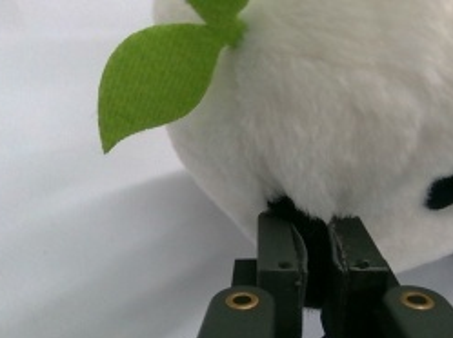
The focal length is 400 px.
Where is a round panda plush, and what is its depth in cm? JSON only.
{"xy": [395, 113], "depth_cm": 10.2}
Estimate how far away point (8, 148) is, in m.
0.152
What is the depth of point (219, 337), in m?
0.062
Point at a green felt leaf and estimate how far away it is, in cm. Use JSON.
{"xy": [159, 68], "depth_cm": 9.2}
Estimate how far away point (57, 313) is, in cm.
12.2
